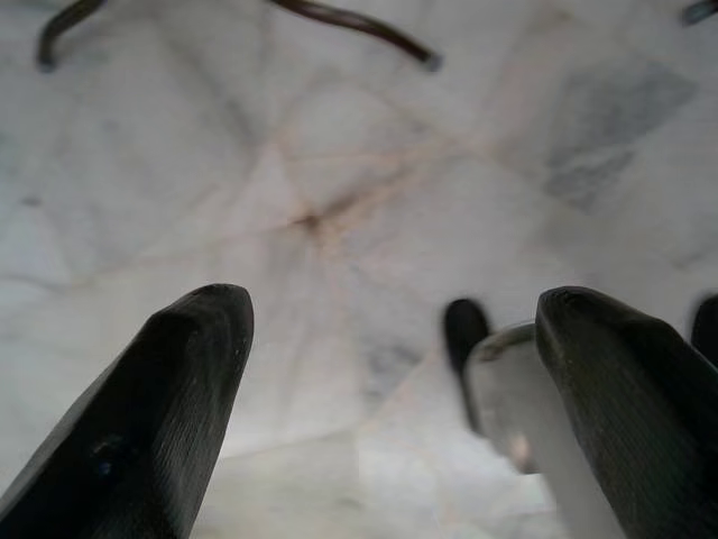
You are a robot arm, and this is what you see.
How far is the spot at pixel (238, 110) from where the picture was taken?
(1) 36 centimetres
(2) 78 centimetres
(2) 78 centimetres
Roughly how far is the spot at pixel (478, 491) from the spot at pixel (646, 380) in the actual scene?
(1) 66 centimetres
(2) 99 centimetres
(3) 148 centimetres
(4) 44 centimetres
(1) 66 centimetres
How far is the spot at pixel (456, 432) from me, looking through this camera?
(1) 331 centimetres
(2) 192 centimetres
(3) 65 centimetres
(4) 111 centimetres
(3) 65 centimetres
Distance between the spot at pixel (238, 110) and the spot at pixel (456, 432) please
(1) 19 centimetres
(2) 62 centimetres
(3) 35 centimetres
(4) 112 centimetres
(2) 62 centimetres
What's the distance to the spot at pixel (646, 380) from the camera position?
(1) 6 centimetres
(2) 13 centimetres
(1) 6 centimetres
